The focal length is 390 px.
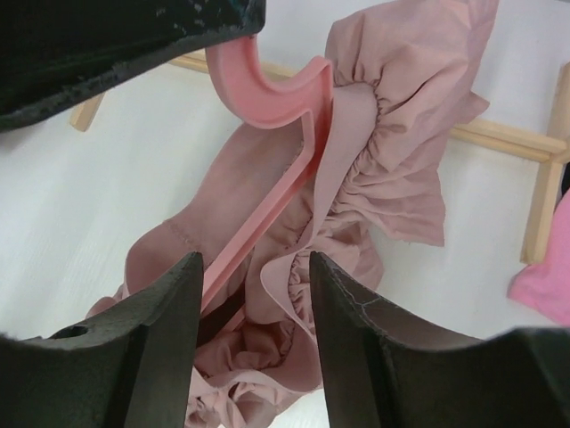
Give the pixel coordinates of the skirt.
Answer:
(284, 348)

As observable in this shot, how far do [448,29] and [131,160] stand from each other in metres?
0.41

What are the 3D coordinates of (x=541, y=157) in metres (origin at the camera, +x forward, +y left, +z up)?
(0.487, -0.310, 0.069)

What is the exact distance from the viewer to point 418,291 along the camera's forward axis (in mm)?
462

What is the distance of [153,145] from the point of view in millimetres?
502

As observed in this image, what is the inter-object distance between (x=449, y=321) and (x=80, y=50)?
47.3cm

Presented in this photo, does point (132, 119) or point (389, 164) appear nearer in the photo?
point (389, 164)

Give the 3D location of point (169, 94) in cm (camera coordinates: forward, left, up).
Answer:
(51.9, 15.9, 16.5)

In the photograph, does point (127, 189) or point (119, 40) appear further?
point (127, 189)

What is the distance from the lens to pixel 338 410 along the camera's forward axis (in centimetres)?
9.7

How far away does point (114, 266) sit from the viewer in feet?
1.53

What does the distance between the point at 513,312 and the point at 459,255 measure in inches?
3.37

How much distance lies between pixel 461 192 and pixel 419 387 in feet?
1.58

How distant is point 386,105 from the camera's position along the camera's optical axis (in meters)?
0.20

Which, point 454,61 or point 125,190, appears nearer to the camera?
point 454,61

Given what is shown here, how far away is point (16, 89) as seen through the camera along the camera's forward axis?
2.34 inches

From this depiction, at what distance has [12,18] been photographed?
0.188 ft

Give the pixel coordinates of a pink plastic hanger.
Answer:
(309, 95)

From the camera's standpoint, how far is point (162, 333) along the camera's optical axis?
0.09m
